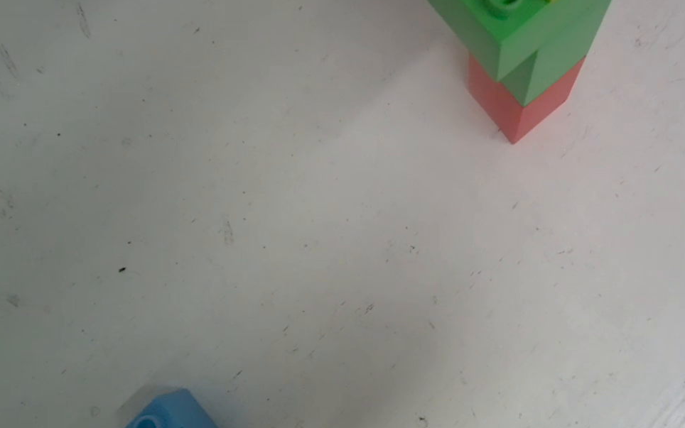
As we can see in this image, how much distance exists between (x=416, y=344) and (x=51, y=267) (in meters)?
0.159

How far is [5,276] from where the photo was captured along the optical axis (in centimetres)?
24.8

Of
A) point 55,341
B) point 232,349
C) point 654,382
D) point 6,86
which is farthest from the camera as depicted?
point 6,86

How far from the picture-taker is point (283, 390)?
0.206 m

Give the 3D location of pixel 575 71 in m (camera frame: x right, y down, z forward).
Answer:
(0.089, -0.052, 0.169)

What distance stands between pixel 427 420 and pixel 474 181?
0.313 ft

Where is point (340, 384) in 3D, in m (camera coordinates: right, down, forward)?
(0.001, 0.066, 0.201)

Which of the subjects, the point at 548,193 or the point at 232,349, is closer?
the point at 548,193

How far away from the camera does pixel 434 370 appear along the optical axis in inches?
7.53

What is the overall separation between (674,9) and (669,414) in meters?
0.169

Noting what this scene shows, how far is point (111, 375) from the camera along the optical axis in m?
0.227

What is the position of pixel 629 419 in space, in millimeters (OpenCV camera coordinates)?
(114, 78, 167)

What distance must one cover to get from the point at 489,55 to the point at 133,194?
0.575 feet

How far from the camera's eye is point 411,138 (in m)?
0.213

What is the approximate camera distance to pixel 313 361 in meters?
0.205

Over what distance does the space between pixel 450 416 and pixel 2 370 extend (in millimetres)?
186

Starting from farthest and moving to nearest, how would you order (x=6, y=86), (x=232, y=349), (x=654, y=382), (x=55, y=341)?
(x=6, y=86) → (x=55, y=341) → (x=232, y=349) → (x=654, y=382)

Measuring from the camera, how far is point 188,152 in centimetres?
23.8

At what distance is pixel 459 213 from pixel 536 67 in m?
0.075

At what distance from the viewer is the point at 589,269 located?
0.182m

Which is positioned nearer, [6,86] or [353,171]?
[353,171]

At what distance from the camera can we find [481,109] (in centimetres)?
20.7
